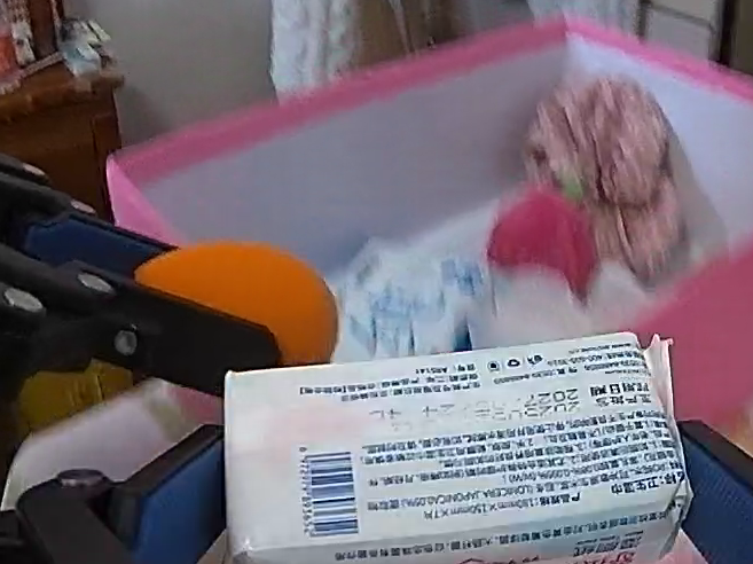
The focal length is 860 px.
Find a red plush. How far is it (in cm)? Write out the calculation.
Pixel: (547, 233)
Edge pixels: (498, 219), (597, 255)
Apparent size = sqrt((597 - 498)^2 + (255 - 219)^2) = 105 px
Physical size: about 5.1 cm
Depth = focal length * physical size / apparent size = 860 * 5.1 / 105 = 41.8 cm
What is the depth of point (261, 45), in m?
1.633
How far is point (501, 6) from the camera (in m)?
1.531
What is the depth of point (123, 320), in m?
0.153
